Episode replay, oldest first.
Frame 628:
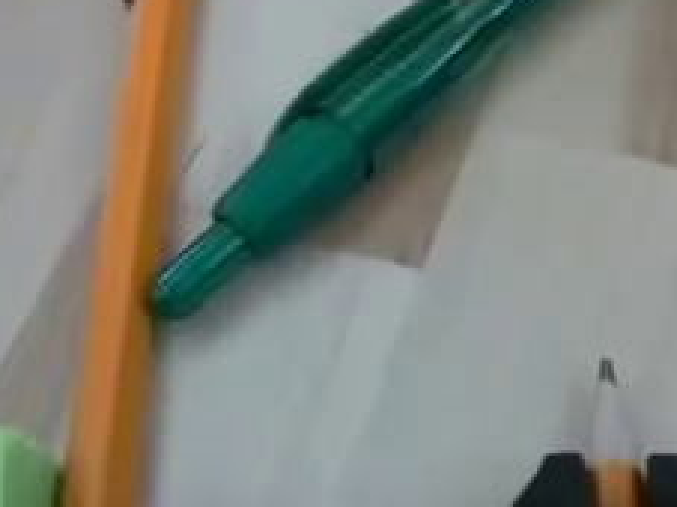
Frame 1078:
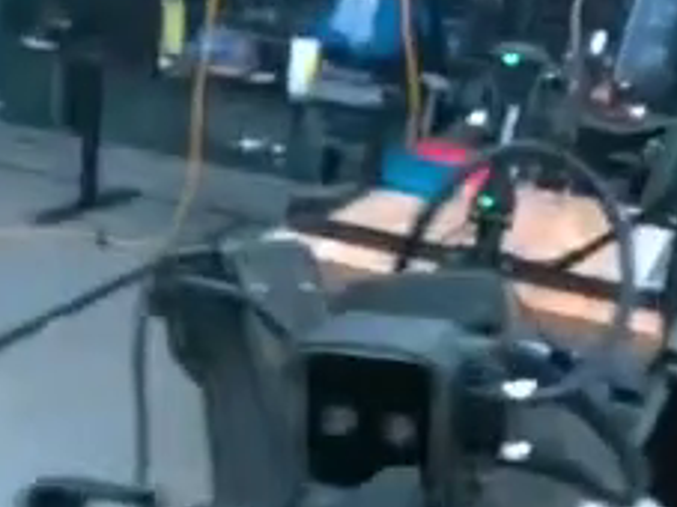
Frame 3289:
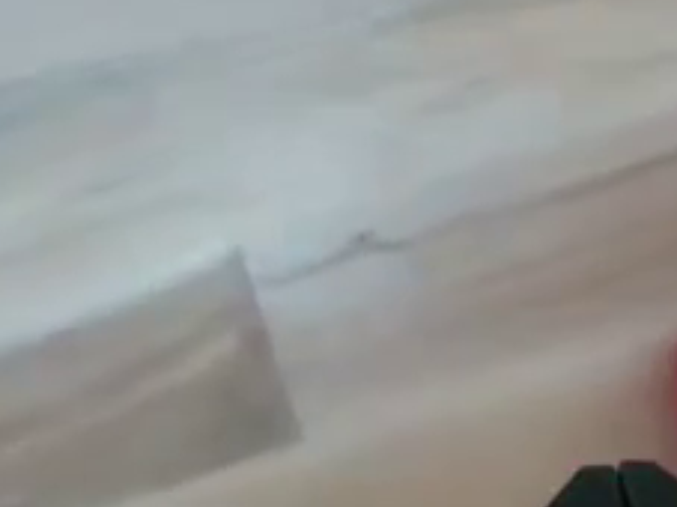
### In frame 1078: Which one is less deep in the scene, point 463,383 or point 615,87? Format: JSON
{"value": "point 463,383"}

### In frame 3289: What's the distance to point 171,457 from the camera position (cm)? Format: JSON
{"value_cm": 19.2}

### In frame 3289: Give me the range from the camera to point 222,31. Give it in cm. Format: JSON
{"value_cm": 21.2}

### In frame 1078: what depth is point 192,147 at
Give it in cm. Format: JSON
{"value_cm": 456.7}

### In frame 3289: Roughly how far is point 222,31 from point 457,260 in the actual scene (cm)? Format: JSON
{"value_cm": 6.8}

